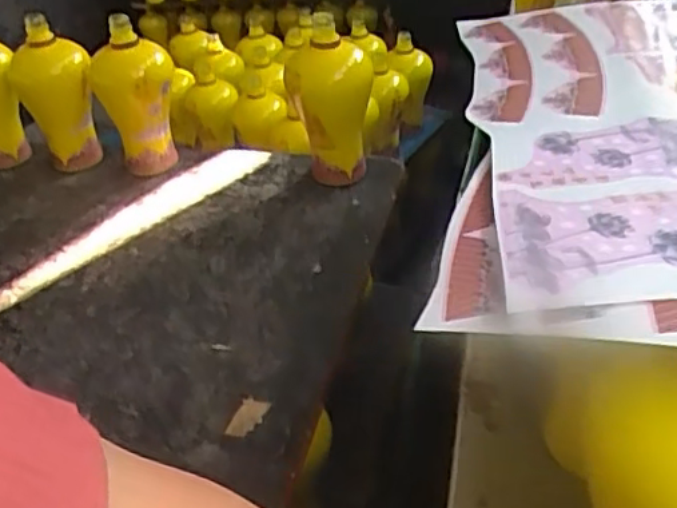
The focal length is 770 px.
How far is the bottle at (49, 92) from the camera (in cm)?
93.9
